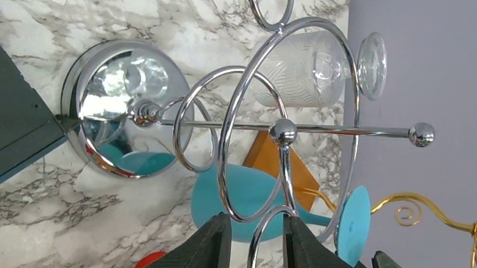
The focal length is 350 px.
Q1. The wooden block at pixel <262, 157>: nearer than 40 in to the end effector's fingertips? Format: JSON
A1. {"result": true}

